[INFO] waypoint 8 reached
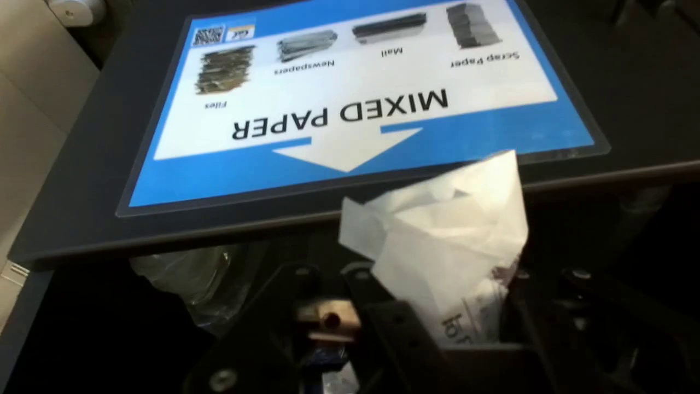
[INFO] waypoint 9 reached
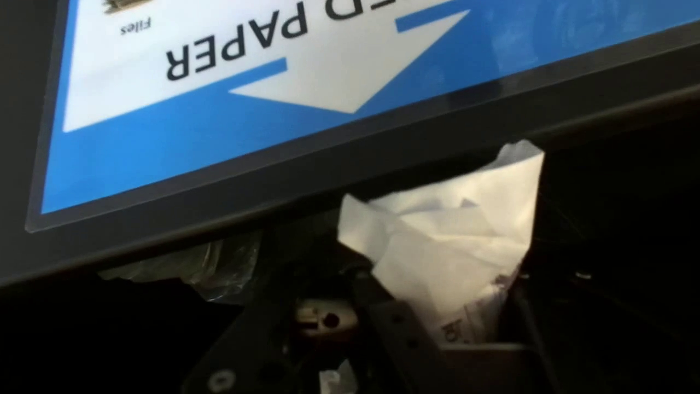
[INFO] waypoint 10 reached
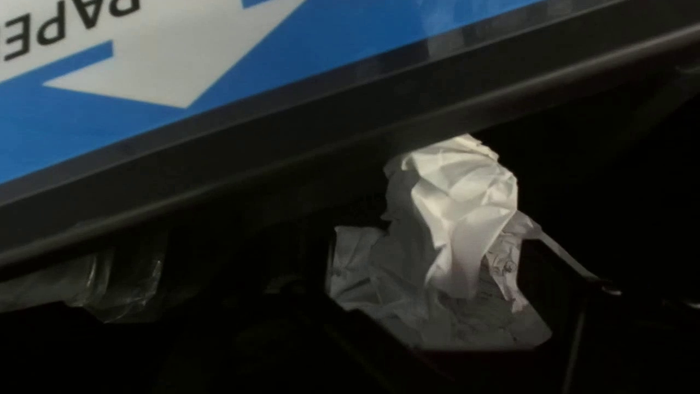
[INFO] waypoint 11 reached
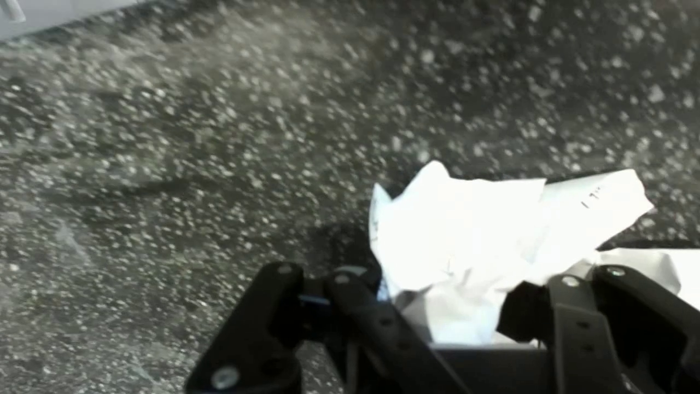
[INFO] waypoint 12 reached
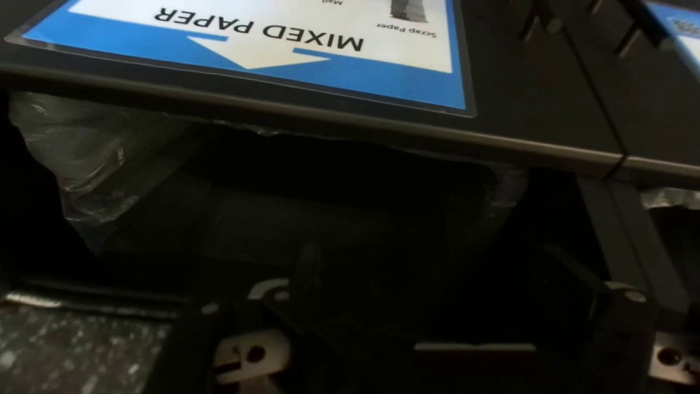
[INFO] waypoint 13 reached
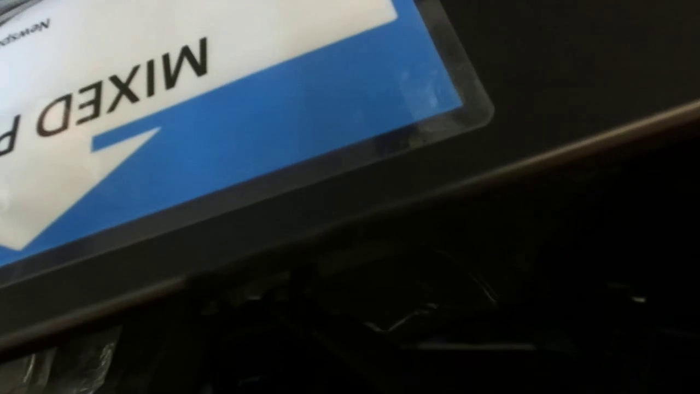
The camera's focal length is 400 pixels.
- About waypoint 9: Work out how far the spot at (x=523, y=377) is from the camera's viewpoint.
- The depth of the spot at (x=523, y=377) is 8.7cm.
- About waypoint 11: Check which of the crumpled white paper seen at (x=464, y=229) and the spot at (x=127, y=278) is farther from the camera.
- Out of the crumpled white paper seen at (x=464, y=229) and the spot at (x=127, y=278), the one further from the camera is the spot at (x=127, y=278).
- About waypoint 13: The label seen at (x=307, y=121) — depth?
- Along the camera's viewing axis, the label seen at (x=307, y=121) is 11.9cm out.
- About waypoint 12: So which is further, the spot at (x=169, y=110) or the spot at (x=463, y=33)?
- Between the spot at (x=169, y=110) and the spot at (x=463, y=33), the greater distance from the camera belongs to the spot at (x=463, y=33).
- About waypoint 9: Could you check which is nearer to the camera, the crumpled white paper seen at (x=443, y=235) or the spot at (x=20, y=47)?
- From the camera's viewpoint, the closer of the crumpled white paper seen at (x=443, y=235) and the spot at (x=20, y=47) is the crumpled white paper seen at (x=443, y=235).
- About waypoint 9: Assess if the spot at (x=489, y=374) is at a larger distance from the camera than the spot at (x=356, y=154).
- no
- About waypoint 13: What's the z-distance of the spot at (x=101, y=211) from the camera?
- The spot at (x=101, y=211) sits 12.5cm from the camera.
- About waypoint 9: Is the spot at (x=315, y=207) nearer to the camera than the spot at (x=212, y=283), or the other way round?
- For the spot at (x=212, y=283) versus the spot at (x=315, y=207), closer to the camera is the spot at (x=315, y=207).
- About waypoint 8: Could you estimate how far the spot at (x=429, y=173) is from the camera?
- The z-distance from the camera to the spot at (x=429, y=173) is 23.1cm.
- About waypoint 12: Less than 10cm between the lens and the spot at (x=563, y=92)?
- no
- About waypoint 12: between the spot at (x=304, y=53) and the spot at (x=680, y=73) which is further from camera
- Checking the spot at (x=304, y=53) against the spot at (x=680, y=73), the farther from the camera turns out to be the spot at (x=680, y=73).
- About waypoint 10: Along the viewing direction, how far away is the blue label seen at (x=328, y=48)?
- The blue label seen at (x=328, y=48) is at a depth of 11.6cm.
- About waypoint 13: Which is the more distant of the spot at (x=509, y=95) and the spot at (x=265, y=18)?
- Of the spot at (x=509, y=95) and the spot at (x=265, y=18), the one farther from the camera is the spot at (x=265, y=18).
